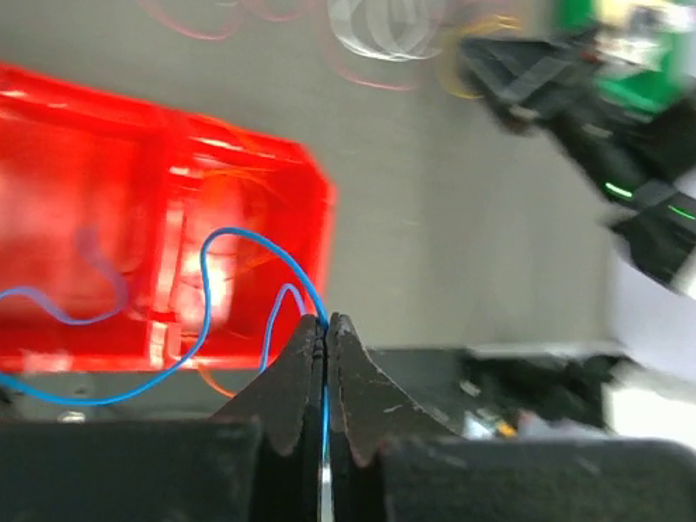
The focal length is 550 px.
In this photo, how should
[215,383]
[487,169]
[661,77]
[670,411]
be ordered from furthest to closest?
[661,77], [487,169], [670,411], [215,383]

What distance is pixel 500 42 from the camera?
0.495 m

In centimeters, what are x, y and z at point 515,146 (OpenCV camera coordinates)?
(21.3, -14.5, 70.4)

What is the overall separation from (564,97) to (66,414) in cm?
48.2

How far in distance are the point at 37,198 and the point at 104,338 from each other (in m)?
0.107

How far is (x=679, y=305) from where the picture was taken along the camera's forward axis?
2.813 feet

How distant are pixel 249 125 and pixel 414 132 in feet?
0.657

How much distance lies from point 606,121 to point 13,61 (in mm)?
477

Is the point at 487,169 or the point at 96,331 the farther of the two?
the point at 487,169

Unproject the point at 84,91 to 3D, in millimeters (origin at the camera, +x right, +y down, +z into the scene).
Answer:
(-172, -110, 347)

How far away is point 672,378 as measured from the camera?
0.571 m

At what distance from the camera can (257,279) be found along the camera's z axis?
1.540ft

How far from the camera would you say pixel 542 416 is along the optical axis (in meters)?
0.630

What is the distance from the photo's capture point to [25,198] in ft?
1.183

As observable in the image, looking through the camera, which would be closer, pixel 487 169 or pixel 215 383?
pixel 215 383

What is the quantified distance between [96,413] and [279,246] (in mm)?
188

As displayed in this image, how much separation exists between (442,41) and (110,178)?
0.397 meters

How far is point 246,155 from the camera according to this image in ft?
1.402

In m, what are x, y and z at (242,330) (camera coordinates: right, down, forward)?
(-0.089, 0.058, 0.459)

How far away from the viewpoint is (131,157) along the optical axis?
0.402 metres

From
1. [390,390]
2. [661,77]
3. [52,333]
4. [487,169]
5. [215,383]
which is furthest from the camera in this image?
[661,77]

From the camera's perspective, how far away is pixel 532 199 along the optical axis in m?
0.733

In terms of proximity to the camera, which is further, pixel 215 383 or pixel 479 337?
pixel 479 337
